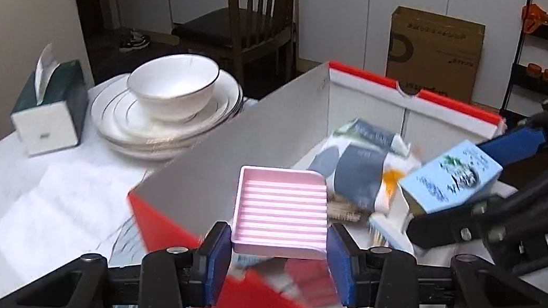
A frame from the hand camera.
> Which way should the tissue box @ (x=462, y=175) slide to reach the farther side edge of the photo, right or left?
Left.
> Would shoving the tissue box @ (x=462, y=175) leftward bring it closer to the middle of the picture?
Yes.
